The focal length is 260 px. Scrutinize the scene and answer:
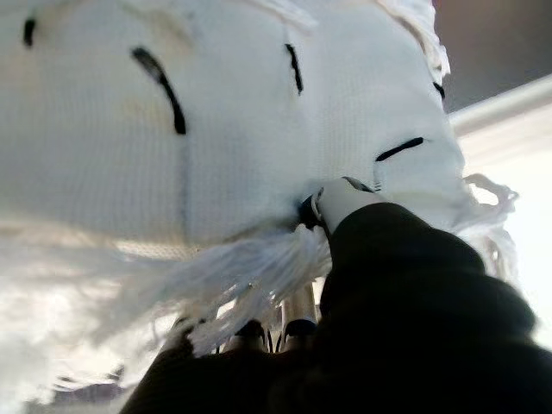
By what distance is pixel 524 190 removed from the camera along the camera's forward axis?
1.573 meters
